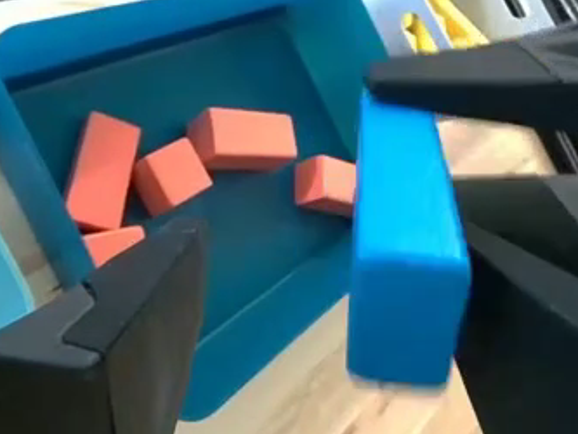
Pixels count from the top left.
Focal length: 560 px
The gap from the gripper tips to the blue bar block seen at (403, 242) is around 3 cm.
